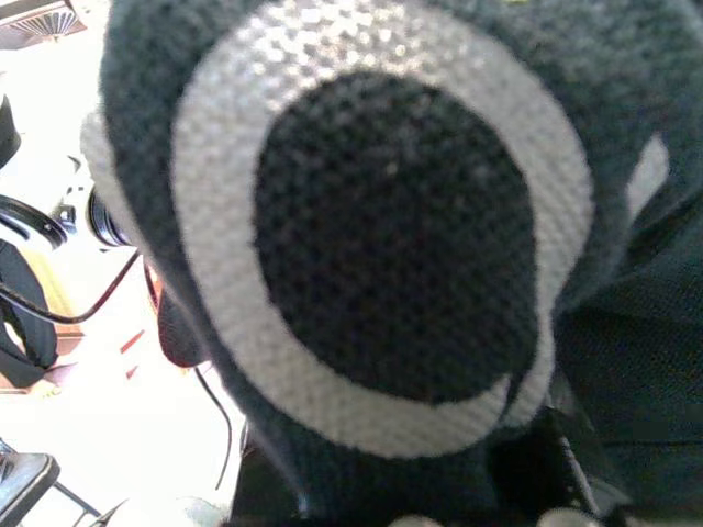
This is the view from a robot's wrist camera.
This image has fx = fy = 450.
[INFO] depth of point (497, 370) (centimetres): 6
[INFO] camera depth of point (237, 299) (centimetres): 6
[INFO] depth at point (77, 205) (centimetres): 28
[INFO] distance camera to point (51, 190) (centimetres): 27
